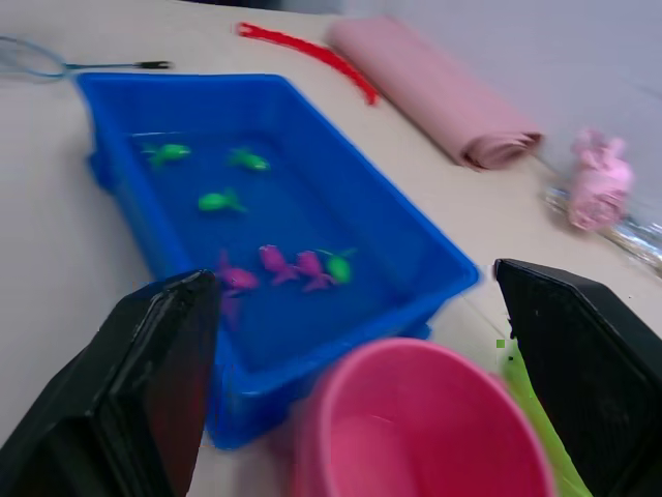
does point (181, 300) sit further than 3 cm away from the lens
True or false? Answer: True.
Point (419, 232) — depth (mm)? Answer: 324 mm from the camera.
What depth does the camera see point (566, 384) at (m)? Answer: Depth: 0.073 m.
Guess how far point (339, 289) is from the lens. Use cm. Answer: It's roughly 33.6 cm from the lens.
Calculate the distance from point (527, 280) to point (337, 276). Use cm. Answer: It's about 25.6 cm.
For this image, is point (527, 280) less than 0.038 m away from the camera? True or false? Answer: False.
